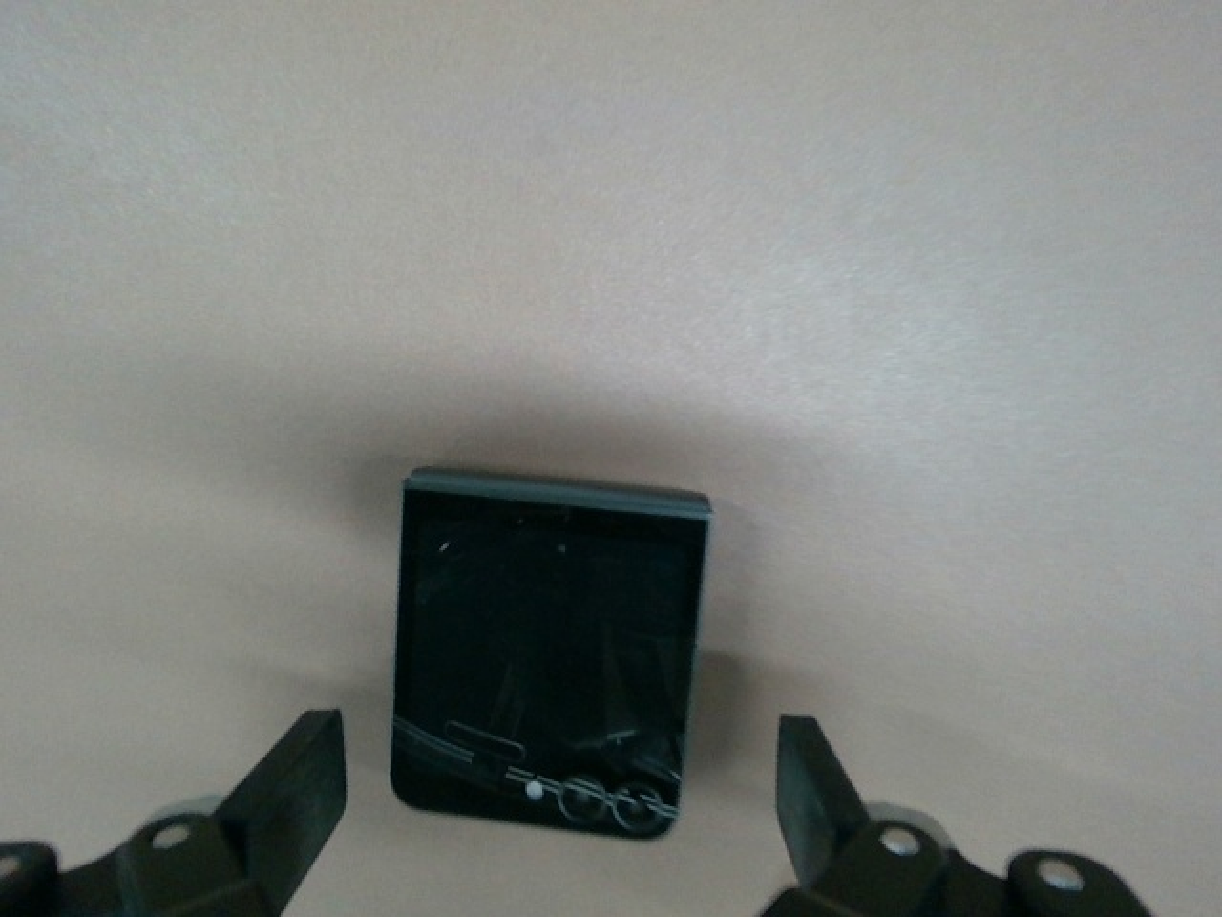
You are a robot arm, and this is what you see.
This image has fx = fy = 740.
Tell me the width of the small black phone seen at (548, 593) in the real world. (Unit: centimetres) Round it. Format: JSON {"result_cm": 7}
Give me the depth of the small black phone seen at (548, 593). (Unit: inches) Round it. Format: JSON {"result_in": 7}
